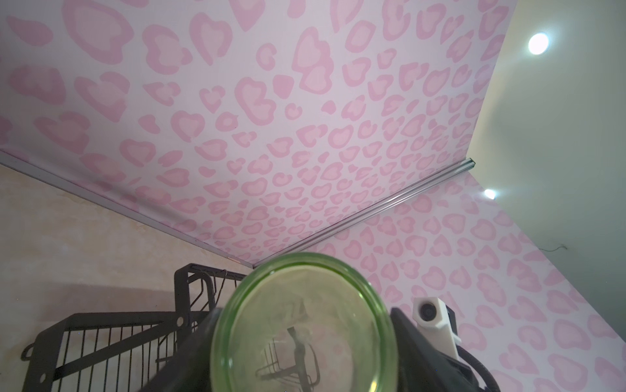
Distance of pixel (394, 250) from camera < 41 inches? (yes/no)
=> yes
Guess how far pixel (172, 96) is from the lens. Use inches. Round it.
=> It's 15 inches away.
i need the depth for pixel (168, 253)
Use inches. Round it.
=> It's roughly 21 inches from the lens.
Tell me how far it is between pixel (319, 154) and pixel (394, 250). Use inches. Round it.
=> Best guess: 19 inches.
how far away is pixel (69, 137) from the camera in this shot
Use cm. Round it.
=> Roughly 37 centimetres from the viewpoint.
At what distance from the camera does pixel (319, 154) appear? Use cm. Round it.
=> 60 centimetres or so.
